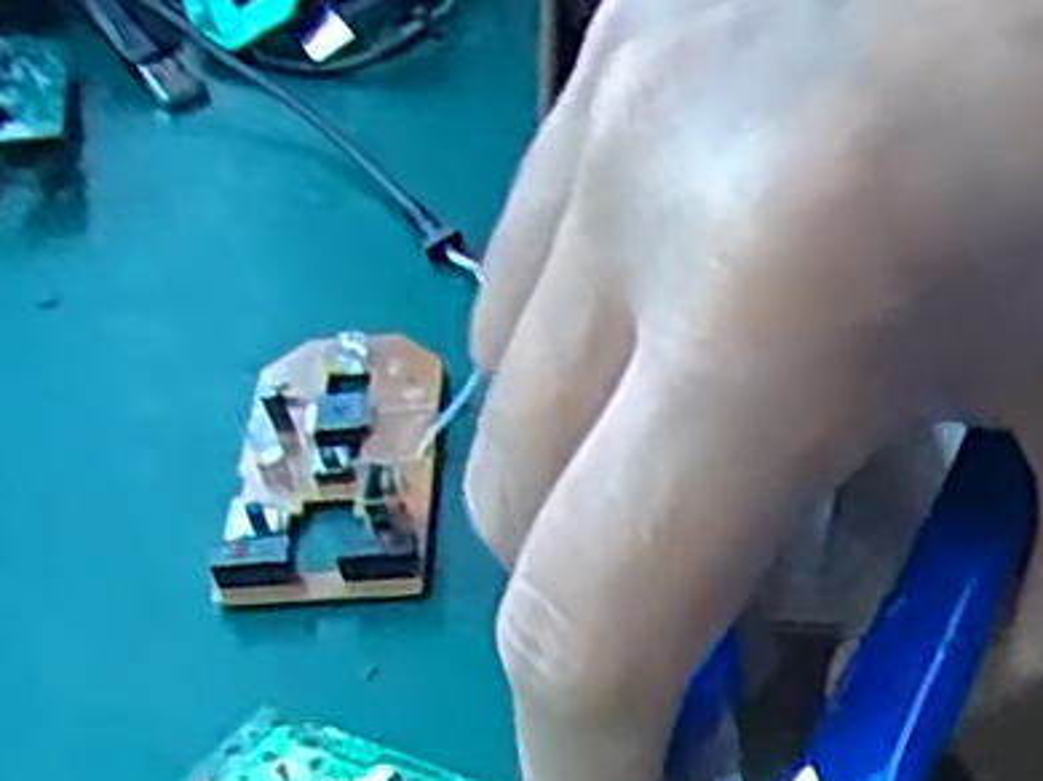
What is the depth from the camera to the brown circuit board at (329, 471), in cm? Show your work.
Edge pixels: (329, 335), (329, 606)
True size parallel to the image plane: about 5.0 cm
Size in pixels = 606 - 335 = 271 px
Focal length: about 1620 px
Distance from the camera = focal length * true size / size in pixels = 1620 * 5.0 / 271 = 29.9 cm
